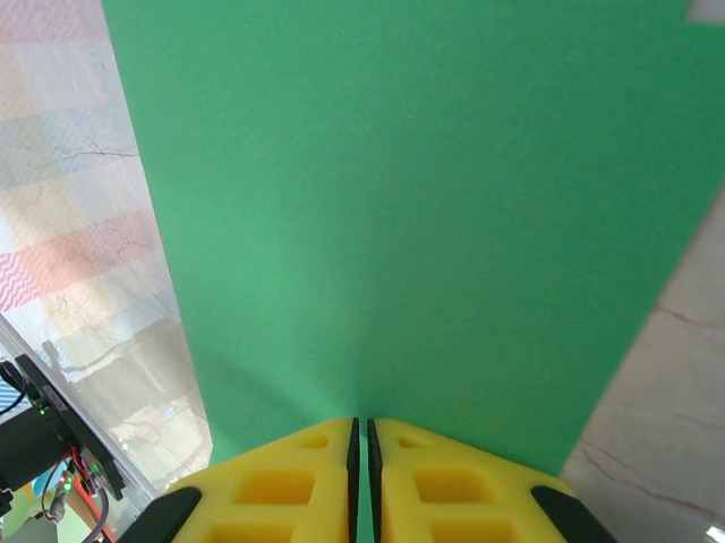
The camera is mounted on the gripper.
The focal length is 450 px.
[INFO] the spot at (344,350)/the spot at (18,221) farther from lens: spot at (18,221)
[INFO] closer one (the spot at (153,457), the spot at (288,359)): spot at (288,359)
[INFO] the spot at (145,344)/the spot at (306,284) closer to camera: spot at (306,284)
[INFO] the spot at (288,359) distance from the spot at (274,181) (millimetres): 43
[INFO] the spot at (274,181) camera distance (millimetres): 79
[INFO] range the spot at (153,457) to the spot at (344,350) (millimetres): 234
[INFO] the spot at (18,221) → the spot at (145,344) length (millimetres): 121
